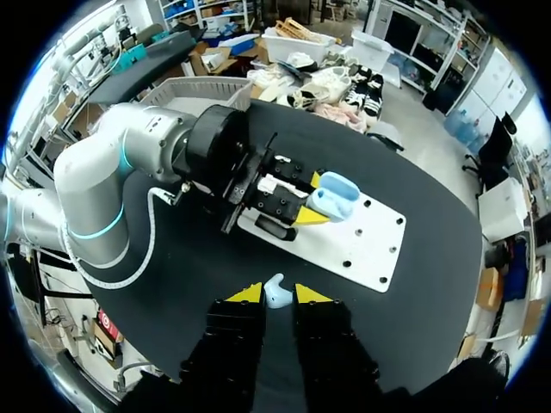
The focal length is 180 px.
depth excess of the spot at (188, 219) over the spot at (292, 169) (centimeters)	11.6
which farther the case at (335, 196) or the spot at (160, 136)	case at (335, 196)
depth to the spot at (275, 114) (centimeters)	40.6
